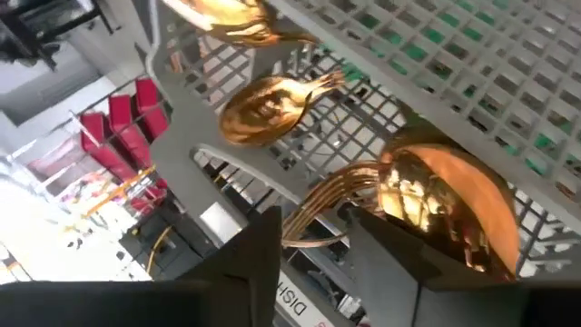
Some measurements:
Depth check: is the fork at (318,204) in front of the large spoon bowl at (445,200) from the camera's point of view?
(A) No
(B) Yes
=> A
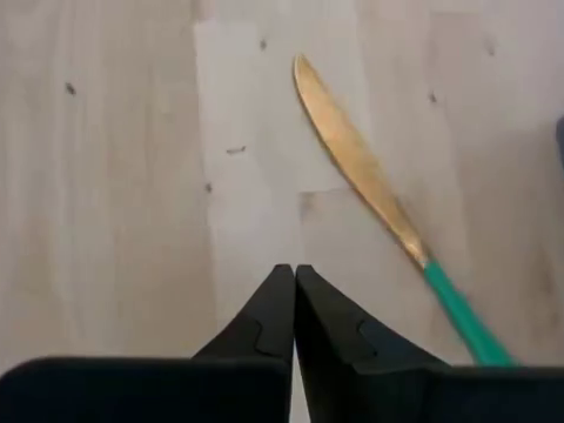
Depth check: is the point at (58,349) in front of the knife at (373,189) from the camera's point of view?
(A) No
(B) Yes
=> B
